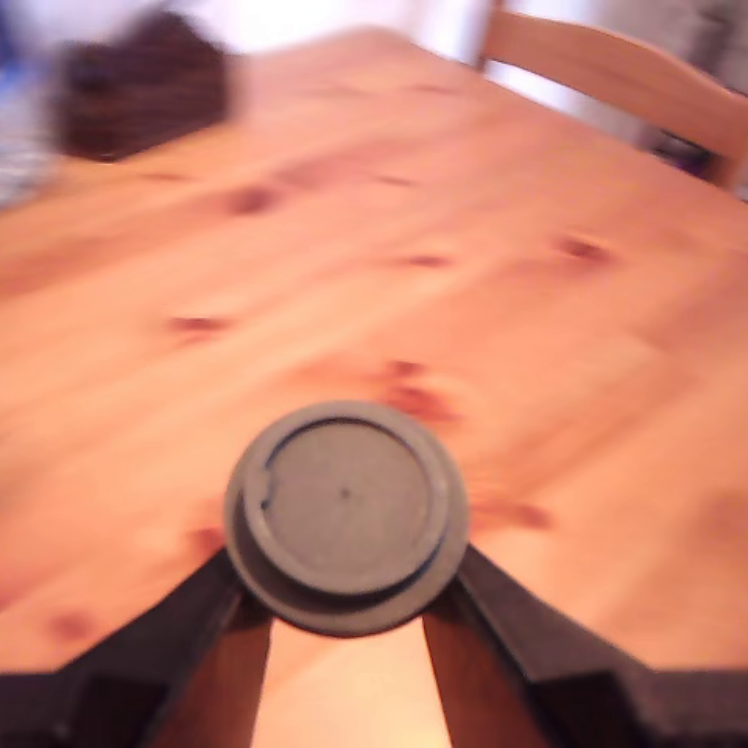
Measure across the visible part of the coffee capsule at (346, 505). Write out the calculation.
Actual span ≈ 3.4 cm
Endpoints: (346, 401), (346, 636)
Span in pixels = 636 - 401 = 235 px
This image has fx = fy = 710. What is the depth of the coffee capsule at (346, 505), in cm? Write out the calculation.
Depth = focal length × actual span / span in pixels = 710 × 3.4 / 235 = 10.3 cm
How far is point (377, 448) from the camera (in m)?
0.106
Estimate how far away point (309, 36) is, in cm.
76.0
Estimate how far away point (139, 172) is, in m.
0.551
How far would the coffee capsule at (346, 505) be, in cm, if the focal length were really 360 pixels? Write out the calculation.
Depth = focal length × actual span / span in pixels = 360 × 3.4 / 235 = 5.2 cm
